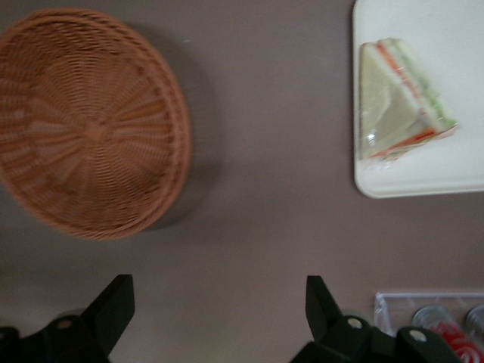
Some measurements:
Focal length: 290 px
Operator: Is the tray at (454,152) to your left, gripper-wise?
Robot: no
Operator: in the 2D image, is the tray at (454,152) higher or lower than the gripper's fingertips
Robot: higher
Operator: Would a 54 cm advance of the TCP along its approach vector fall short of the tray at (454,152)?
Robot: no
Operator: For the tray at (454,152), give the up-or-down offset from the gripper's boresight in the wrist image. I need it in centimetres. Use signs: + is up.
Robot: +5.8
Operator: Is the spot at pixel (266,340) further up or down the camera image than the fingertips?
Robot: down
